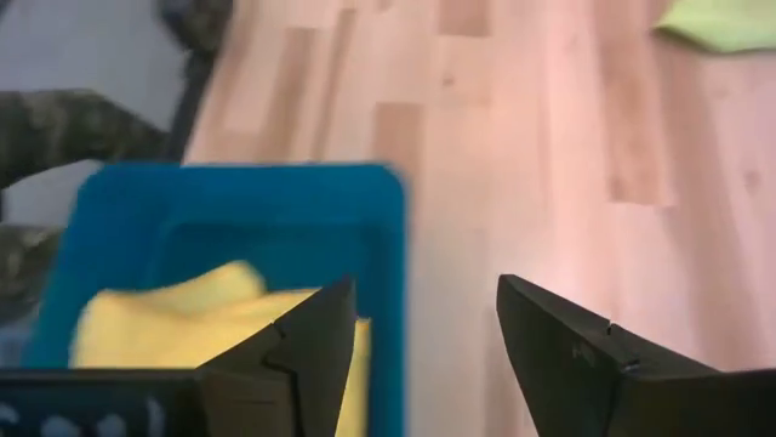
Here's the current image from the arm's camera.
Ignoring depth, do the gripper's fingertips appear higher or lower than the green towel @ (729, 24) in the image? lower
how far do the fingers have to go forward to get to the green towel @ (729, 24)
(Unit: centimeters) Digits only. 27.4
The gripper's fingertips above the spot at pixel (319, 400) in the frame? yes
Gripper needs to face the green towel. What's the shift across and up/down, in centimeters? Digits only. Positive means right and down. (27.7, -9.5)
